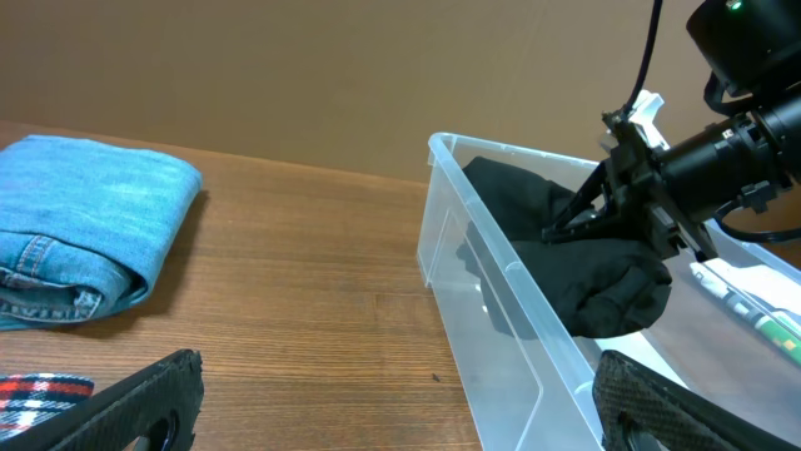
### Check whether the black garment at column 582, row 256 lies right of the TCP.
Yes

### After going 30 cm forward, am I still short of the black garment at column 582, row 256?
No

